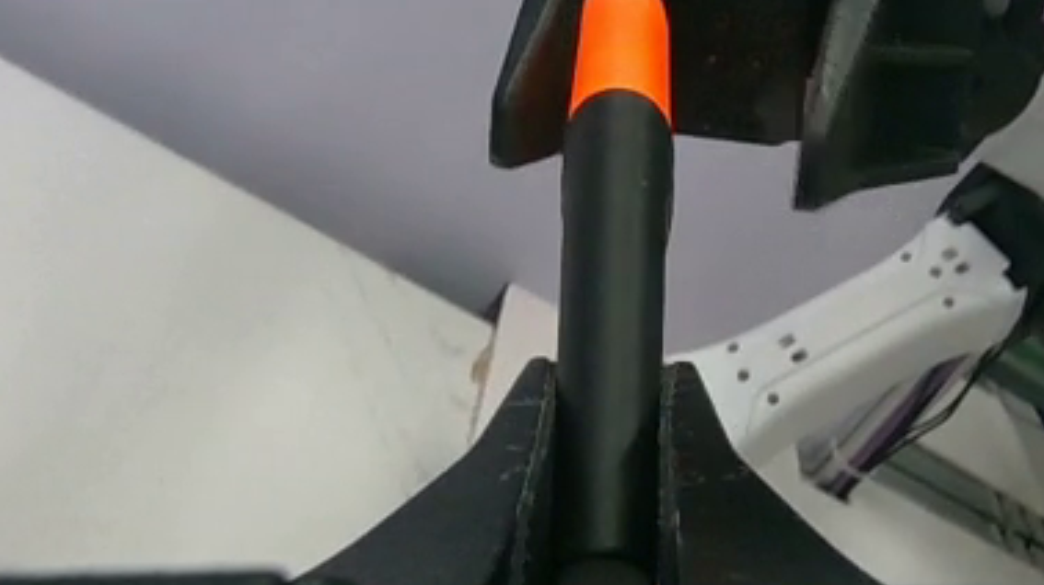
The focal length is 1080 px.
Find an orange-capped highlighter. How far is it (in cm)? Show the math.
Location: (622, 97)
Endpoints: (562, 304), (661, 307)
Size in the image = sqrt((661 - 562)^2 + (307 - 304)^2) = 99 px
Actual size ≈ 1.3 cm
Distance from the camera = focal length * actual size / size in the image = 1080 * 1.3 / 99 = 14.2 cm
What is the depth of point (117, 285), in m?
0.58
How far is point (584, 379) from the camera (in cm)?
12.8
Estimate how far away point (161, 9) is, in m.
0.71
